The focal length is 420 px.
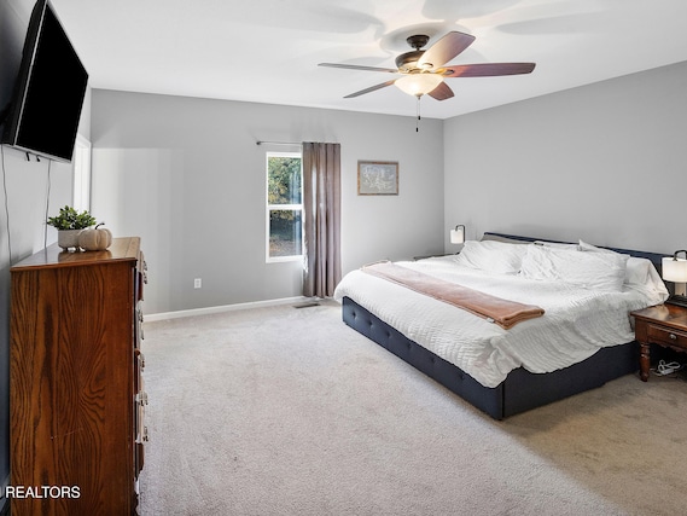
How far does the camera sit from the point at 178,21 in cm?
270

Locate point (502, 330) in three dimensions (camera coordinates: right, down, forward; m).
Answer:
(1.00, 0.45, 2.56)

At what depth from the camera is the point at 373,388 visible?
301 centimetres

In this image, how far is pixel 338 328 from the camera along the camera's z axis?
4375mm

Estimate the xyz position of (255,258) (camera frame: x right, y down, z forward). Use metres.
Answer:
(-1.08, 0.00, 5.14)

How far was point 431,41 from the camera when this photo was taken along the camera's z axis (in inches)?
115

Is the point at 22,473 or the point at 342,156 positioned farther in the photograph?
the point at 342,156

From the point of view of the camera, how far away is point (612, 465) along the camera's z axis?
2.07 metres

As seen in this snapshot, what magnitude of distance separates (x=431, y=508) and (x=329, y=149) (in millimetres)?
4294

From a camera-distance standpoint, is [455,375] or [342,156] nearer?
[455,375]

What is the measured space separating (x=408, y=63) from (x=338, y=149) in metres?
2.55

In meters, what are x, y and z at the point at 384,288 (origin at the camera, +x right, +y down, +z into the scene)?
(0.38, 0.28, 3.78)

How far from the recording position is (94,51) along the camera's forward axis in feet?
10.7

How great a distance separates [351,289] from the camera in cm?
420

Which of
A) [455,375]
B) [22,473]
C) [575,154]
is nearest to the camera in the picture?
[22,473]

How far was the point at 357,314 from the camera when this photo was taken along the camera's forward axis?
13.8 feet

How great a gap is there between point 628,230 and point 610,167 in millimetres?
631

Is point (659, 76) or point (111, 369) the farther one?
point (659, 76)

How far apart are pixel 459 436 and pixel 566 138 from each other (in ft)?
11.3

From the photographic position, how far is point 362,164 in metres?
5.63

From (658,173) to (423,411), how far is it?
2959 millimetres

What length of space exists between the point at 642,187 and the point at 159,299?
4984 millimetres

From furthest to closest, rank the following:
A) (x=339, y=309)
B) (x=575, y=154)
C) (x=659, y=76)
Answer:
(x=339, y=309), (x=575, y=154), (x=659, y=76)
